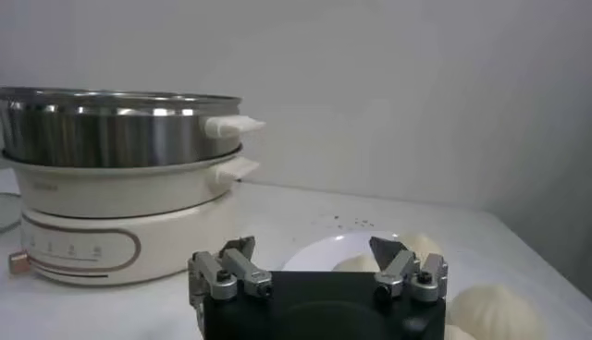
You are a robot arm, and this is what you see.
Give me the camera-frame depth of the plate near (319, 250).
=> approximately 42.6 cm
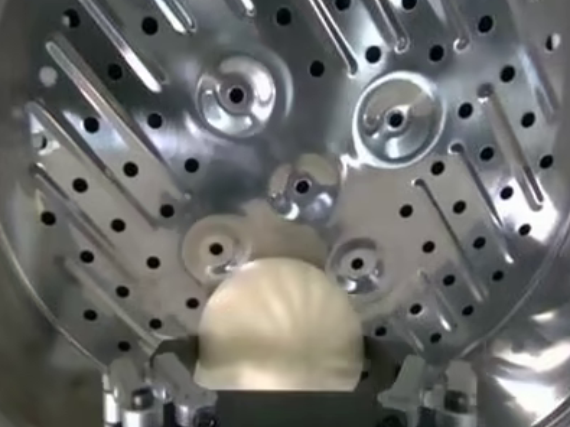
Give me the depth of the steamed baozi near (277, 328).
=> approximately 22.9 cm
